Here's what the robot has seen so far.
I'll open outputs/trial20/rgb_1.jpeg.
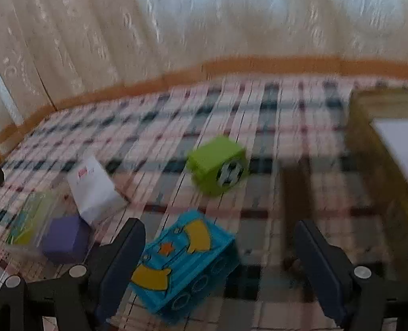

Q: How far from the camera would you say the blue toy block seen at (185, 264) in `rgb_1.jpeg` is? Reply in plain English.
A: The distance from the camera to the blue toy block seen at (185, 264) in `rgb_1.jpeg` is 12.7 cm.
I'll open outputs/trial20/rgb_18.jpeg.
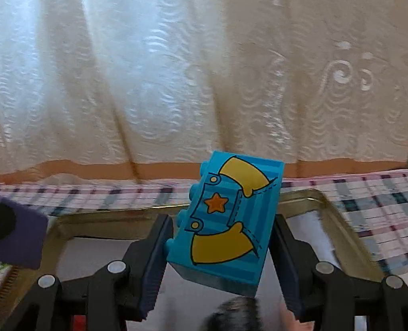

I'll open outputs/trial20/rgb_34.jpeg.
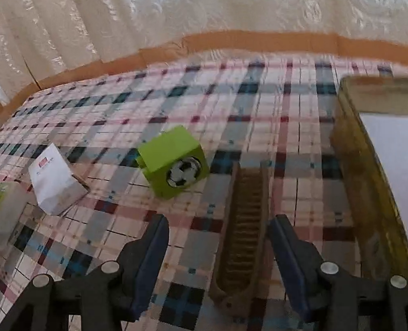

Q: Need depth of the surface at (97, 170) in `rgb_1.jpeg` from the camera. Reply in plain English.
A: Relative to the camera, the surface at (97, 170) in `rgb_1.jpeg` sits at a depth of 22.4 cm.
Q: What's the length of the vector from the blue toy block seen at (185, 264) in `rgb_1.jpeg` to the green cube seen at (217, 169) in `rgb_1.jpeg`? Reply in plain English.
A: The blue toy block seen at (185, 264) in `rgb_1.jpeg` and the green cube seen at (217, 169) in `rgb_1.jpeg` sit about 8.3 cm from each other.
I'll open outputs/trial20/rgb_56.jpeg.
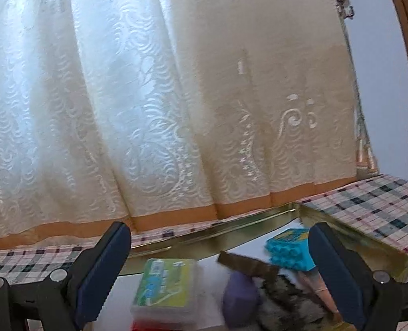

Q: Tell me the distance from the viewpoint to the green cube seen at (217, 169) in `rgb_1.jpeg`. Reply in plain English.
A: Looking through the camera, the green cube seen at (217, 169) in `rgb_1.jpeg` is about 18.9 cm away.
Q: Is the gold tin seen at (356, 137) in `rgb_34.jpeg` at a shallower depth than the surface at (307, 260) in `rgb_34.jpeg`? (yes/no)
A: No
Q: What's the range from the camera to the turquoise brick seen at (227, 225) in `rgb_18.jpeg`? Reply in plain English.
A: The z-distance from the camera to the turquoise brick seen at (227, 225) in `rgb_18.jpeg` is 10.0 cm.
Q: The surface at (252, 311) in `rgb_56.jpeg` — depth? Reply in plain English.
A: Seen from the camera, the surface at (252, 311) in `rgb_56.jpeg` lies at a depth of 17.8 cm.
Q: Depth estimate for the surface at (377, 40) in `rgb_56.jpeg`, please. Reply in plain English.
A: The surface at (377, 40) in `rgb_56.jpeg` has a depth from the camera of 45.4 cm.
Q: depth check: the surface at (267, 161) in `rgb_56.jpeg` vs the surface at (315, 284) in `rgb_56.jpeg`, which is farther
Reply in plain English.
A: Between the surface at (267, 161) in `rgb_56.jpeg` and the surface at (315, 284) in `rgb_56.jpeg`, the greater distance from the camera belongs to the surface at (267, 161) in `rgb_56.jpeg`.
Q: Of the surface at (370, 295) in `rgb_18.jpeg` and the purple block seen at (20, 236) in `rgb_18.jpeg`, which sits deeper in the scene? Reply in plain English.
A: Of the surface at (370, 295) in `rgb_18.jpeg` and the purple block seen at (20, 236) in `rgb_18.jpeg`, the more distant from the viewpoint is the purple block seen at (20, 236) in `rgb_18.jpeg`.
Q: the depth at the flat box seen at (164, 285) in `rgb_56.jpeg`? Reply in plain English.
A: The estimated depth of the flat box seen at (164, 285) in `rgb_56.jpeg` from the camera is 19.3 cm.
